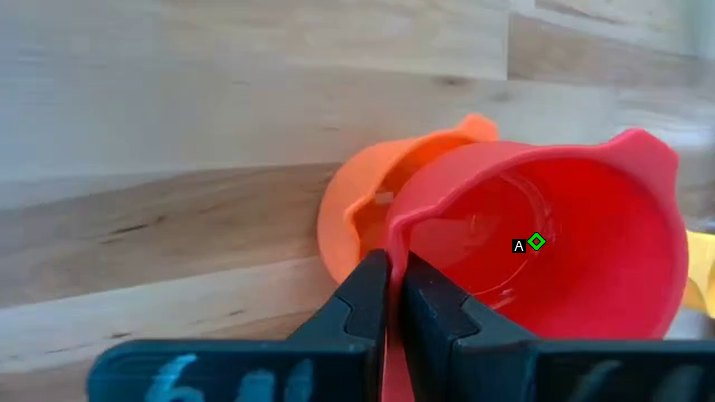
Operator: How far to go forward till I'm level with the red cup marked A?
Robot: 3 centimetres.
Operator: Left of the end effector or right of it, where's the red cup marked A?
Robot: Right, no doubt.
